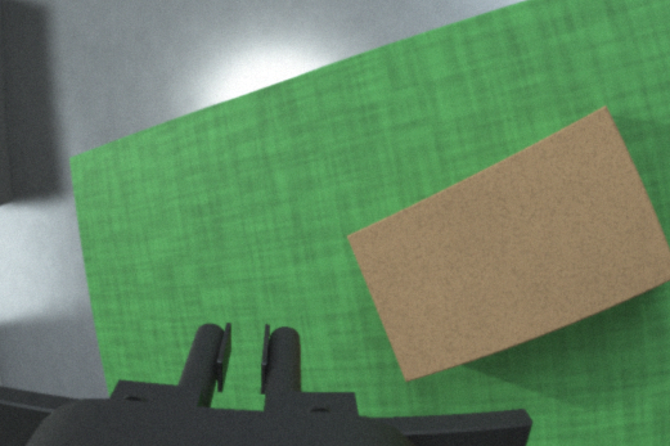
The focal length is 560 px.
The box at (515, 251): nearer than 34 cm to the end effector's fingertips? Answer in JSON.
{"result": true}

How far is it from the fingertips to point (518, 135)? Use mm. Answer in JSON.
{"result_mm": 208}

